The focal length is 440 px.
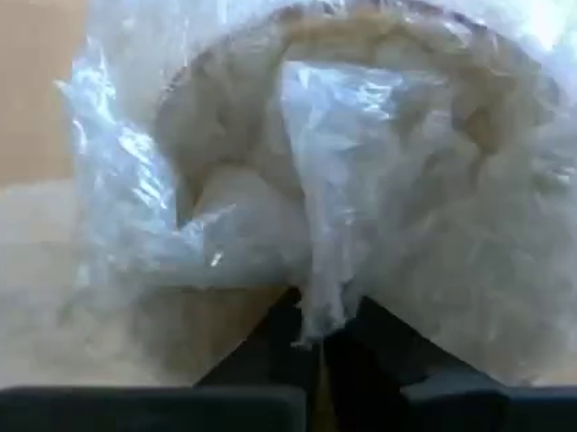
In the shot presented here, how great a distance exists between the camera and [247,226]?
94 millimetres

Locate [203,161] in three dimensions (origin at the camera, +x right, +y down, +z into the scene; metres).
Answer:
(-0.019, -0.012, 0.101)

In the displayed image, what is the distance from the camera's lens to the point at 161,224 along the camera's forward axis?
9.6 centimetres

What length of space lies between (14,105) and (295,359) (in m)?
0.152

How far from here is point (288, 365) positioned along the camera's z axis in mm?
62

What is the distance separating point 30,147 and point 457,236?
149mm

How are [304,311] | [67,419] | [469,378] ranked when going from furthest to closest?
[304,311] > [469,378] > [67,419]

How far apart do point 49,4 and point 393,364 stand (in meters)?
0.177

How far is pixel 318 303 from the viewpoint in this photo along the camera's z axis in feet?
0.282

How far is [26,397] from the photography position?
0.111ft

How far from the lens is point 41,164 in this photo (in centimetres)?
16.0

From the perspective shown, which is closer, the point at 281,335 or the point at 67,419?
the point at 67,419

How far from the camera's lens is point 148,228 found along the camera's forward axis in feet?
0.314

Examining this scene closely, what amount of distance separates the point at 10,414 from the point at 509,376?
0.325 ft

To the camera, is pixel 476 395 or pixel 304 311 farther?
pixel 304 311

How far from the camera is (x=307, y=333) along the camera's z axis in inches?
2.94

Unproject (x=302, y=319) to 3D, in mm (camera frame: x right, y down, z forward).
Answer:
(2, 19, 79)
